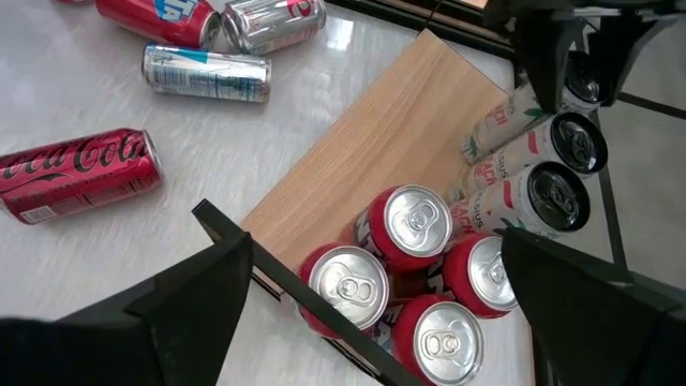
- Please state whether the red can at [70, 176] is down or up from the Diet Coke can at [341, 271] in the image frame.
- up
- Right or left? Which way must the silver can at [184, 71] be moved for it to appear horizontally centred in the photo?
- right
- On which side of the Diet Coke can at [341, 271] do the gripper's jaws appear in the photo, left or right?
- right
- The Diet Coke can at [341, 271] doesn't move. Which way, right or left, does the red can at [70, 176] need to travel in the image to reach it?
- right
- Judging by depth from the camera, is the Diet Coke can at [341, 271] farther or closer than the silver can at [184, 71]?
- closer
- Which vertical direction, in this photo, should the gripper move to put distance between itself and the silver can at [184, 71]?
- down
